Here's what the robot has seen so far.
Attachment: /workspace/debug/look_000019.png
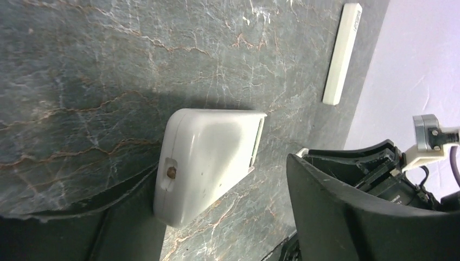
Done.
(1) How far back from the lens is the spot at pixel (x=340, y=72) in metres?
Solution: 0.358
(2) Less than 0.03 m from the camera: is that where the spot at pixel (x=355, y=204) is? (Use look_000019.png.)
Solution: no
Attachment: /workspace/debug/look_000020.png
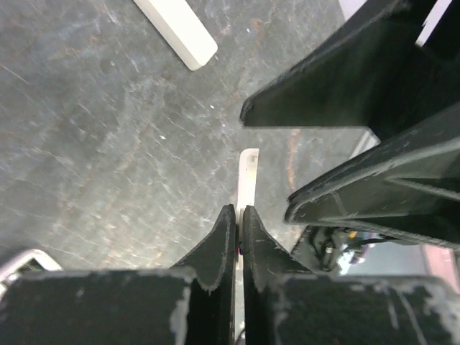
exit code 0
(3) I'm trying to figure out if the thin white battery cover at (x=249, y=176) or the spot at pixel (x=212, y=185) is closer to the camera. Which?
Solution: thin white battery cover at (x=249, y=176)
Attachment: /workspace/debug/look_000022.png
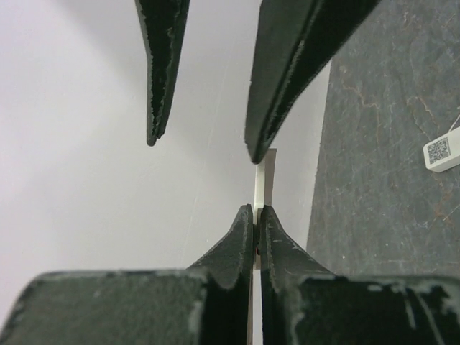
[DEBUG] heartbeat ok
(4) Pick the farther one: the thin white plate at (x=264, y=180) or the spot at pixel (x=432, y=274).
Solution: spot at pixel (x=432, y=274)
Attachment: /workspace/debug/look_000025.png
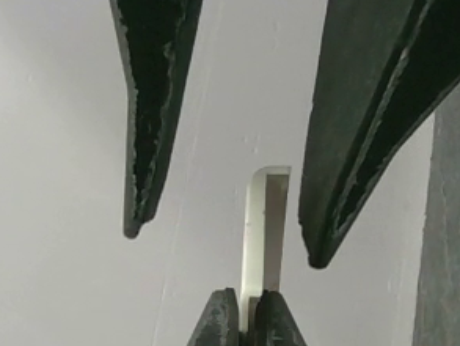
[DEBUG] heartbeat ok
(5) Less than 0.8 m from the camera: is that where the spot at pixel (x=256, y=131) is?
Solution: yes
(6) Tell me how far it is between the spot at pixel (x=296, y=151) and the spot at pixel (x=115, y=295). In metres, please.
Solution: 0.223
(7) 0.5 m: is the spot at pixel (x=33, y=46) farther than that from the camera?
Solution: yes
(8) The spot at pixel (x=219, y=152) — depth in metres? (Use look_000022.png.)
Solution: 0.637
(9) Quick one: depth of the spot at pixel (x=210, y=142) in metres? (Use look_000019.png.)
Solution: 0.115
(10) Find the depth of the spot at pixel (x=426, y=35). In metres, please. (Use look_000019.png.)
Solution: 0.649
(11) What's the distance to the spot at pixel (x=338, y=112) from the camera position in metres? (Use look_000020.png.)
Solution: 0.162
